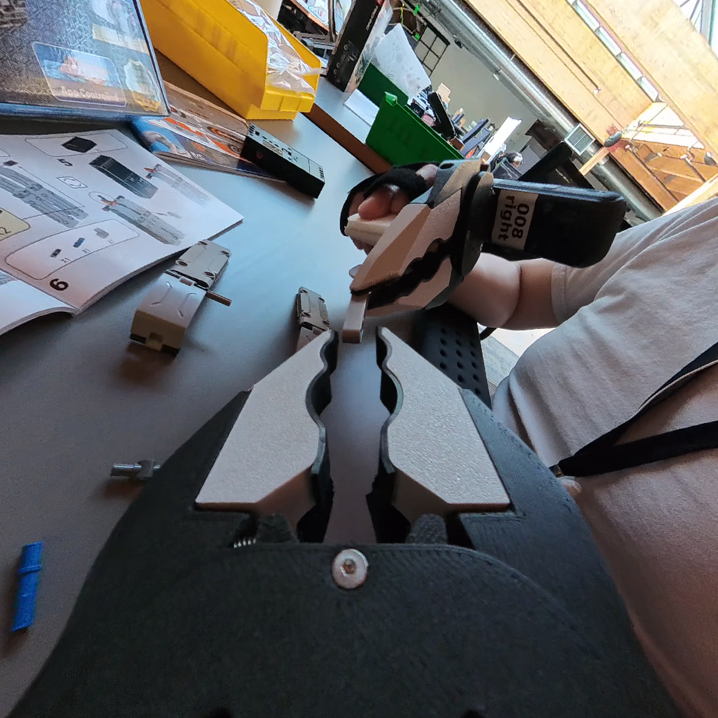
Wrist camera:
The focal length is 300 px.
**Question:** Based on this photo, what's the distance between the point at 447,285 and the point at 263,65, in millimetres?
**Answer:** Approximately 427 millimetres

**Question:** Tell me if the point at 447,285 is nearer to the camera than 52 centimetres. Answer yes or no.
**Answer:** Yes

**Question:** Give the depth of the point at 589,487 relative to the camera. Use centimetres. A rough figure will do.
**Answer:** Approximately 23 centimetres

